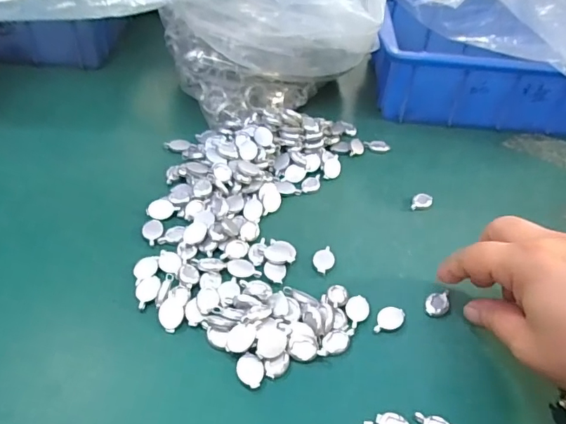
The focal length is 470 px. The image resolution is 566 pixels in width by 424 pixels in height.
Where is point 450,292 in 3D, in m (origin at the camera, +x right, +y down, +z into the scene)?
(0.108, 0.052, 0.306)

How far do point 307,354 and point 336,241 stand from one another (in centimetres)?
9.6

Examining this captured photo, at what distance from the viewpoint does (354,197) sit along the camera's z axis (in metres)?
0.375

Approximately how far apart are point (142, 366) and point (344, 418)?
11.2 centimetres

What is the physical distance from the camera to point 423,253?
0.332 m

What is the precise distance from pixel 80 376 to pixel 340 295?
0.156 m

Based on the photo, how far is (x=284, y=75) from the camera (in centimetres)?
42.7

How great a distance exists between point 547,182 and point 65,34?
472 millimetres

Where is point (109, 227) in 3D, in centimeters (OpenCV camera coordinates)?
(-12.2, 1.1, 33.1)

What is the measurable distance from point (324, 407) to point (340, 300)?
6.7 cm

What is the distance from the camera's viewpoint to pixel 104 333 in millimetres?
274

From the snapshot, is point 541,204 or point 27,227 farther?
point 541,204

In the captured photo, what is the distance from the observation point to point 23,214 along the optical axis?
339 millimetres

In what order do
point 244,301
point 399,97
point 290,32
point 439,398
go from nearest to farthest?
point 439,398
point 244,301
point 290,32
point 399,97

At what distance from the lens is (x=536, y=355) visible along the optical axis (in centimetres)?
22.3

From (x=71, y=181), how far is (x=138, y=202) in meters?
0.060

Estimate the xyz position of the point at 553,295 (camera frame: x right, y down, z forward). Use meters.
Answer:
(0.124, 0.038, 0.217)

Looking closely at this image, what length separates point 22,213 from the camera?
0.339m

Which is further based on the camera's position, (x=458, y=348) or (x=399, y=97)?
(x=399, y=97)

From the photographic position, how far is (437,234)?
0.348 metres

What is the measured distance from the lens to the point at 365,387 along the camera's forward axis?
10.12 inches

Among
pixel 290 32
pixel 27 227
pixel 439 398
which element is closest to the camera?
pixel 439 398
